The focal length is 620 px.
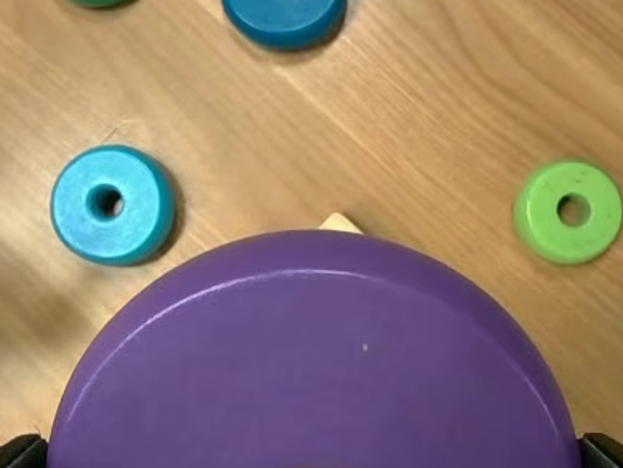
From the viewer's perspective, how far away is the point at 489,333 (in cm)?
7.7

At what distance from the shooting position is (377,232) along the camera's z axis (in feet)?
1.081

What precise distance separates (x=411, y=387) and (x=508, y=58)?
296mm

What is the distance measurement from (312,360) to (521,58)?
0.989 feet

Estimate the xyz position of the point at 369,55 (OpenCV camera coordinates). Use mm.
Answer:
(31, -97, 336)

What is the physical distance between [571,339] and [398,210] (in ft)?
0.371

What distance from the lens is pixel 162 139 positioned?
1.103ft

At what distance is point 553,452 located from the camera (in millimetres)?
79

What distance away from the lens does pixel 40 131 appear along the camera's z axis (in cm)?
33.8

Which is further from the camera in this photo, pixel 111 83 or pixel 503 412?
pixel 111 83

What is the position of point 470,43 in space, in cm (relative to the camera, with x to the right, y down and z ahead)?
(8.6, -10.2, 33.5)

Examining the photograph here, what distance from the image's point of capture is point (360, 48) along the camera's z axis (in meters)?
0.337

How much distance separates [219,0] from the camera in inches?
13.39

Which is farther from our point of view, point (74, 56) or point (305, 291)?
point (74, 56)

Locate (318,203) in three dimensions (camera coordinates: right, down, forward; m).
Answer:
(0.004, -0.016, 0.332)

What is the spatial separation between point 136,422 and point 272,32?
0.272 m

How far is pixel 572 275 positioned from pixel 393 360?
0.280 m

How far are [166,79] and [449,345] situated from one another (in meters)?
0.295

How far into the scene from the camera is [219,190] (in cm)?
33.4

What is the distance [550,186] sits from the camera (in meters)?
0.310

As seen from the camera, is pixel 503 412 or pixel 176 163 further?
pixel 176 163
